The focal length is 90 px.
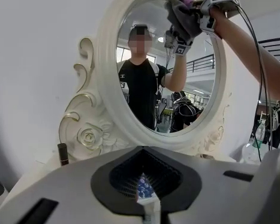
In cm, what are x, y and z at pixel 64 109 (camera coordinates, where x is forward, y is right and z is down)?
(17.9, -17.8, -0.3)

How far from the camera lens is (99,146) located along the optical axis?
20.3cm

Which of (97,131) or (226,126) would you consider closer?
(97,131)

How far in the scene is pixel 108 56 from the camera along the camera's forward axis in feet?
0.554

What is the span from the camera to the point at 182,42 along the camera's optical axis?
0.264m

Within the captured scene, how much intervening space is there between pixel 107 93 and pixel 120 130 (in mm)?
94

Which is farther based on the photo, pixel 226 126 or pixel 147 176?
pixel 226 126

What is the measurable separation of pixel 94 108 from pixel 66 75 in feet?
0.332

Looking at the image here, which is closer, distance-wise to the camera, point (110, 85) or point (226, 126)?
point (110, 85)

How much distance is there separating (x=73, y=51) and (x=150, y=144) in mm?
297

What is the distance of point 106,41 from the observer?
16.0cm

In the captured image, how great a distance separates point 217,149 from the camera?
0.372 metres

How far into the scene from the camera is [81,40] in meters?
0.145

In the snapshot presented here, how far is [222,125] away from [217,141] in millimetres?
84

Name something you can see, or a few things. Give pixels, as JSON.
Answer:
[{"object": "mirror", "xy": [161, 59]}, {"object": "small dark tube", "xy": [62, 154]}]

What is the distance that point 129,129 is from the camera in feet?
0.715

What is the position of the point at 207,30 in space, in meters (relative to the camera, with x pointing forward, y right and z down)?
(0.161, 0.197, -0.234)

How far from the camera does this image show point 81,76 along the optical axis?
173 mm
